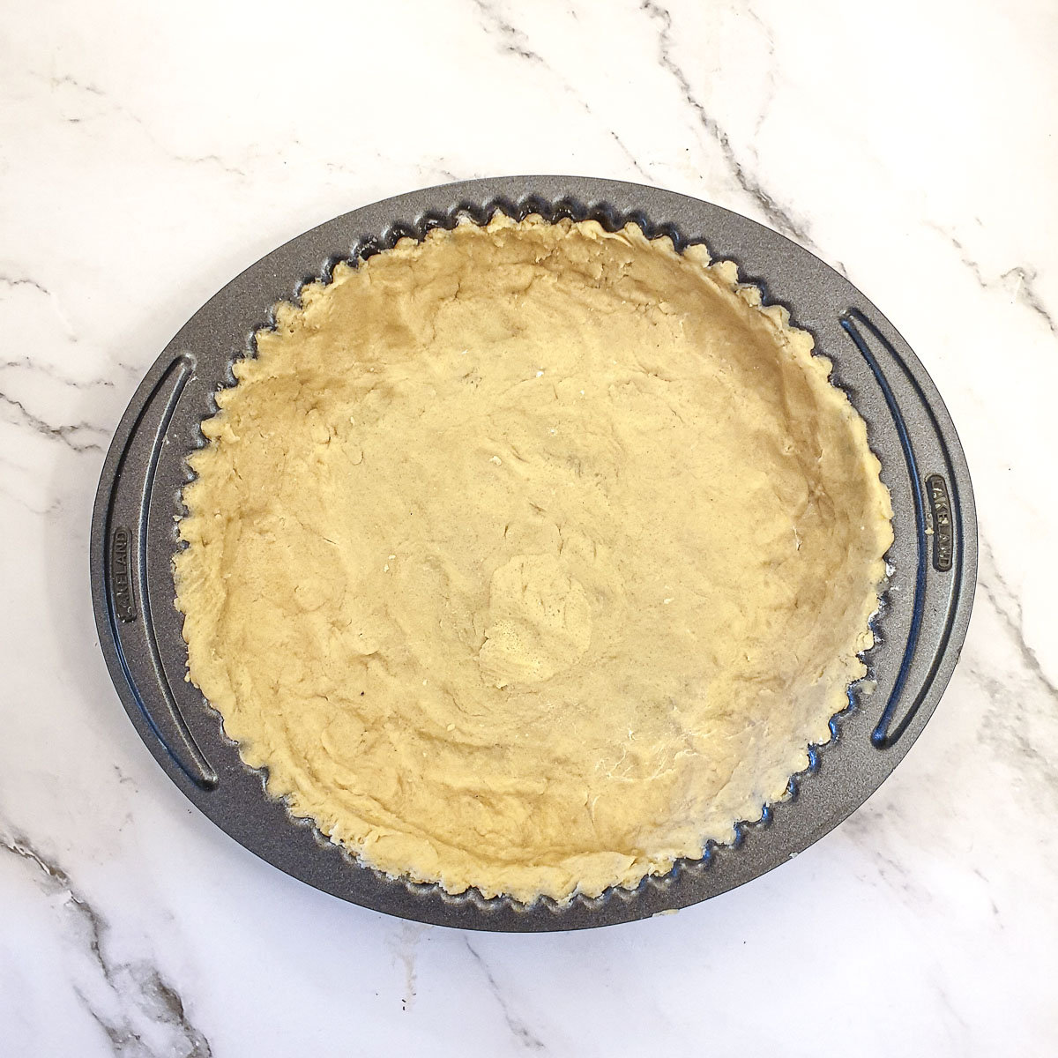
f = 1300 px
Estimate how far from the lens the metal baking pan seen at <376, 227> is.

46.5cm

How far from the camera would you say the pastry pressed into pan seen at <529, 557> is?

48.2cm

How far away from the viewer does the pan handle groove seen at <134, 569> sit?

45.7cm

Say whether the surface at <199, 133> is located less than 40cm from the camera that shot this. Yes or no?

No

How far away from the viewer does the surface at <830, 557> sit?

46.7cm

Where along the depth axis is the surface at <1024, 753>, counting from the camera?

50.3cm

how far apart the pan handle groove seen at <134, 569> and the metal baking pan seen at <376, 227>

14.8cm

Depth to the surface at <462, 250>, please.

47.1cm

